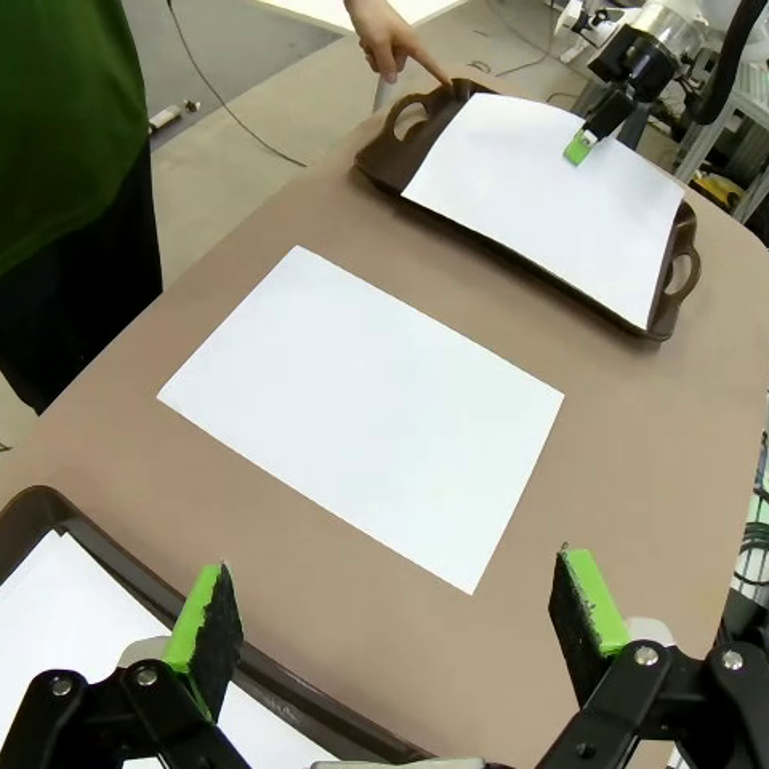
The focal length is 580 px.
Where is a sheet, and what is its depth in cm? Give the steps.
Position in the image: (409, 431)
Endpoints: (222, 323), (519, 496)
Size in the image = √((519 - 222)² + (496 - 323)²) = 344 px
True size ≈ 29.4 cm
Depth = focal length × true size / size in the image = 580 × 29.4 / 344 = 49.6 cm
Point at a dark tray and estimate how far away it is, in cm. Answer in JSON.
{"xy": [345, 737], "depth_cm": 34.8}
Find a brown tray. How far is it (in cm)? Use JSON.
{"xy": [388, 161], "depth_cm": 63.4}
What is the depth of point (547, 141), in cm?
62.0
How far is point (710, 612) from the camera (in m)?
0.436
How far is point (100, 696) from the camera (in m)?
0.093
